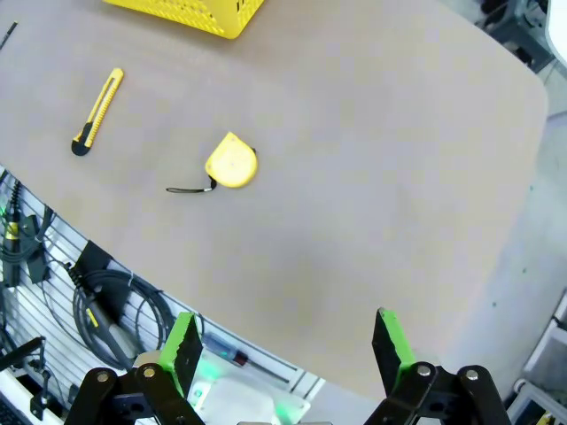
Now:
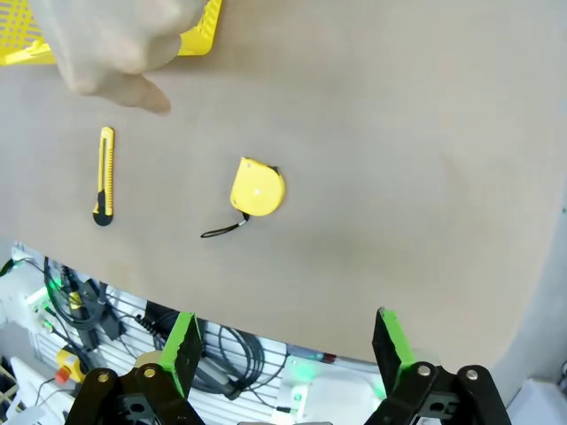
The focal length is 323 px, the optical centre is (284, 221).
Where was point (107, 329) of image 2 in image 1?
[32, 271]
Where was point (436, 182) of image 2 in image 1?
[387, 206]
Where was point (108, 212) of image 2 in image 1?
[87, 144]
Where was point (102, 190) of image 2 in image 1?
[90, 122]
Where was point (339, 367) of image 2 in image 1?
[246, 372]
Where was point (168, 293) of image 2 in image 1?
[113, 237]
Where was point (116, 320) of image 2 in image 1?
[44, 264]
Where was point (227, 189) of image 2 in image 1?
[205, 154]
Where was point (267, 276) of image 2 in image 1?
[213, 246]
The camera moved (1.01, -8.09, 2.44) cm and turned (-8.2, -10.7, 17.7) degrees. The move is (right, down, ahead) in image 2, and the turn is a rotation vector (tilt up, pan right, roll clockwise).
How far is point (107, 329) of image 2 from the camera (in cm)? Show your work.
In image 1: (32, 271)
Lens distortion: too large to triangulate
Estimated depth ≈ 64.6 cm
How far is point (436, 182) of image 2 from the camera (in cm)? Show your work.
In image 1: (387, 206)
Lens distortion: too large to triangulate
Estimated depth ≈ 33.9 cm
